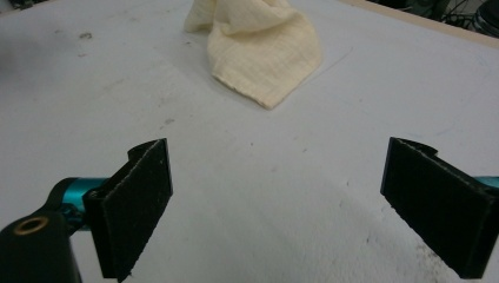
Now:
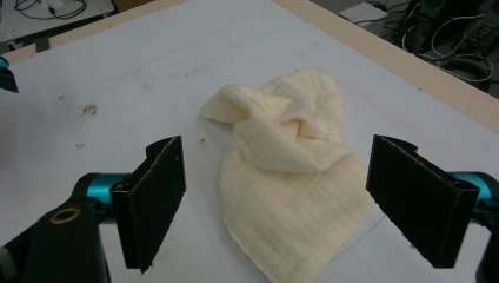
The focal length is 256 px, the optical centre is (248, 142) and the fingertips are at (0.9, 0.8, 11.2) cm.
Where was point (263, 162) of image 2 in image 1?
[238, 19]
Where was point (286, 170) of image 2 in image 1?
[255, 27]
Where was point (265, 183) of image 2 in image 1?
[241, 45]
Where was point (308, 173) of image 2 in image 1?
[273, 34]
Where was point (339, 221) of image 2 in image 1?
[299, 62]
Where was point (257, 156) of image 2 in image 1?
[233, 15]
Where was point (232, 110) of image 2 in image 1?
[209, 3]
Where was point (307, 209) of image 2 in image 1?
[274, 53]
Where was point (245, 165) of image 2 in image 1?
[224, 38]
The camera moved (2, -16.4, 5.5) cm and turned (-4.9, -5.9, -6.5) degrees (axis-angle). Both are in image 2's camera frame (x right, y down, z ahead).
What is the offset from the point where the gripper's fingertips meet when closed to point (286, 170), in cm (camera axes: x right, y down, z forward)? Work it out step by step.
Same point in image 1: (255, 27)
Lens distortion: small
Without the rotation = (255, 27) rotated by (4.9, 5.9, 6.5) degrees = (297, 1)
Disparity in y = 1 - 170 = -169 px
Pixels from centre = 1 - 142 = -141 px
Depth = (focal length · move down - pixels from centre · move ahead) / disparity = (256 · (-16.4) - (-141) · 5.5) / (-169) = (-4198.4 - (-775.5)) / (-169) = -3422.9 / (-169) = 20.3 cm
Right of the camera = (x - centre x) · depth / focal length = (286 - 248) · 20.3 / 256 = 3.0 cm
Down from the camera = (y - centre y) · depth / focal length = (170 - 142) · 20.3 / 256 = 2.2 cm
From the fingertips = (right, down, depth) - fingertips = (3.0, 2.2, 20.3) - (0.9, 0.8, 11.2) = (2.1, 1.4, 9.1) cm
Would closing now pinch that exact spot? no
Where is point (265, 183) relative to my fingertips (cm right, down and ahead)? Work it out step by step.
Same point in image 1: (241, 45)
Lens distortion: small
Without the rotation = (241, 45) rotated by (4.9, 5.9, 6.5) degrees = (280, 20)
Disparity in y = 20 - 183 = -163 px
Pixels from centre = 20 - 142 = -122 px
Depth = (focal length · move down - pixels from centre · move ahead) / disparity = (256 · (-16.4) - (-122) · 5.5) / (-163) = (-4198.4 - (-671)) / (-163) = -3527.4 / (-163) = 21.6 cm
Right of the camera = (x - centre x) · depth / focal length = (265 - 248) · 21.6 / 256 = 1.4 cm
Down from the camera = (y - centre y) · depth / focal length = (183 - 142) · 21.6 / 256 = 3.5 cm
From the fingertips = (right, down, depth) - fingertips = (1.4, 3.5, 21.6) - (0.9, 0.8, 11.2) = (0.5, 2.7, 10.4) cm
Would closing now pinch that exact spot? no
